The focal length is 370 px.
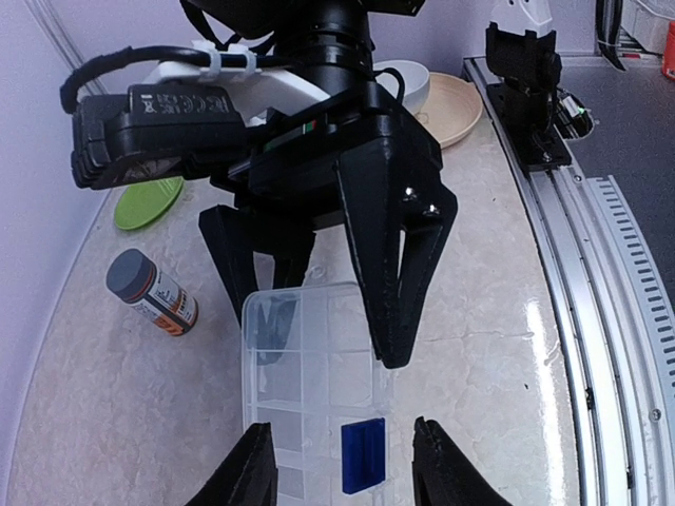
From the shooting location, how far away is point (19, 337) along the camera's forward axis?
447 mm

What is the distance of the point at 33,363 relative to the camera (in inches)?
18.08

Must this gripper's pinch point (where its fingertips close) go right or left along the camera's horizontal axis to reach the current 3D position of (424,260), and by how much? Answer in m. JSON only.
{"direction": "right", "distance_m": 0.034}

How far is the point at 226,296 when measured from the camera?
41.6cm

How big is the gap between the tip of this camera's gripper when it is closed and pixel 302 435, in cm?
5.7

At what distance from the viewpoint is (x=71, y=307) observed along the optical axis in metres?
0.488

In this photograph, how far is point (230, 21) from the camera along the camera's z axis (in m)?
0.152

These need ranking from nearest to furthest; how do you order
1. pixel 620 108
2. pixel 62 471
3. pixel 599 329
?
1. pixel 599 329
2. pixel 62 471
3. pixel 620 108

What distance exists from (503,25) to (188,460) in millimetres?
569

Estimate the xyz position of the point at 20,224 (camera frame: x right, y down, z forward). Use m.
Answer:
(-0.543, -0.051, 0.473)

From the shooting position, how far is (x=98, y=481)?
310 mm

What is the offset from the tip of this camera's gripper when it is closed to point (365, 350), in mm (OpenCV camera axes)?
(9, -15, 41)

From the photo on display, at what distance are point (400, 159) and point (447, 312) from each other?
0.245 metres

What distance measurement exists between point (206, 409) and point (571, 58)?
2.544 ft

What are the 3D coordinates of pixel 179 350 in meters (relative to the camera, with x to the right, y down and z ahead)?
(-0.181, 0.110, 0.389)

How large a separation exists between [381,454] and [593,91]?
24.18 inches

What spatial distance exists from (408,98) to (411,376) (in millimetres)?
335

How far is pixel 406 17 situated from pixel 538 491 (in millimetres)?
669

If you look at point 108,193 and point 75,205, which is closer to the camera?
point 75,205

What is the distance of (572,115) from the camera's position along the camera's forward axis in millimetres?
438

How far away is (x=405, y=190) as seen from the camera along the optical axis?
0.415 feet

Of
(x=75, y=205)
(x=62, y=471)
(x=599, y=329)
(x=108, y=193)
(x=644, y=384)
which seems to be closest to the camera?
(x=644, y=384)

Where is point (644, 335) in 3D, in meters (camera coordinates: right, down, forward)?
(0.281, 0.075, 0.256)

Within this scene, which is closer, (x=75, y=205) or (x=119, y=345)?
(x=119, y=345)

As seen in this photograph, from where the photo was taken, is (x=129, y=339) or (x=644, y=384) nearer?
(x=644, y=384)

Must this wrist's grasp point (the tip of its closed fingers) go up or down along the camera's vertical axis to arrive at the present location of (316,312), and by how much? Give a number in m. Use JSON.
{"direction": "up", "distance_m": 0.027}

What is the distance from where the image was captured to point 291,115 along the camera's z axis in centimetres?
14.4
